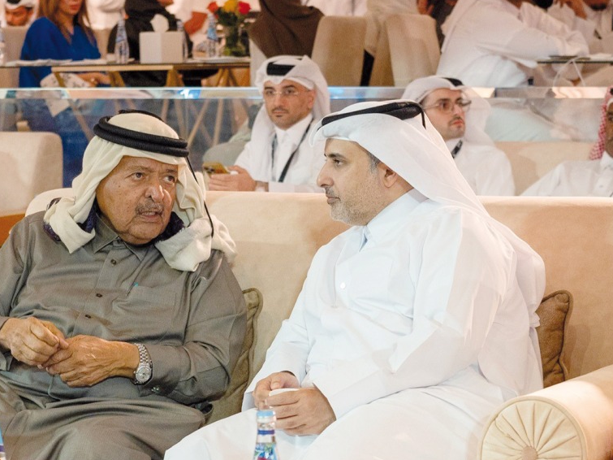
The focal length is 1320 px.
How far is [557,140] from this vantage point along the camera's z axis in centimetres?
553

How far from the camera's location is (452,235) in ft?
9.99

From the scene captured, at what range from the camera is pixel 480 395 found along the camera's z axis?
9.93 ft

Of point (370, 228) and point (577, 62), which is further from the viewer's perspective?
point (577, 62)

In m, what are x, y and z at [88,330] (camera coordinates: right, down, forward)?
(-0.57, 0.26, 3.41)

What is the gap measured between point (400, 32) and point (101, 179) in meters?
4.05

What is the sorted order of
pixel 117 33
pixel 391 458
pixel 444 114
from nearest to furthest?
pixel 391 458 → pixel 444 114 → pixel 117 33

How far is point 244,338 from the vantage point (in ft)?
11.8

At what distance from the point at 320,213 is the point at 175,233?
46 cm

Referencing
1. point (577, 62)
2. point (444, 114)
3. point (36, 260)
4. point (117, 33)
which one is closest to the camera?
point (36, 260)

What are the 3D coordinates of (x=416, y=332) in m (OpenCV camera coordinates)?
(0.25, 0.23, 3.00)

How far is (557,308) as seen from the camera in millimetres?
3284

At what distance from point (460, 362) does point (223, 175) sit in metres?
2.92

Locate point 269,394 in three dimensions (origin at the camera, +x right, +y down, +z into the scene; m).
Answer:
(-0.08, 0.38, 3.04)

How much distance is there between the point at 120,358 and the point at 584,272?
47.6 inches

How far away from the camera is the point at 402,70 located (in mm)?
7180

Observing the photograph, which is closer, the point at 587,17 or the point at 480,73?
the point at 480,73

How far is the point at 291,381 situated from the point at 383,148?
1.97ft

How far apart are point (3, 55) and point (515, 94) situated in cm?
445

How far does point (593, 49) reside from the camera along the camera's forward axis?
29.5 ft

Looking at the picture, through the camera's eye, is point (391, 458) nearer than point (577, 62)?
Yes

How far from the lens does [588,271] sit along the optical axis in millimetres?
3439

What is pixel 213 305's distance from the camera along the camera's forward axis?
344cm
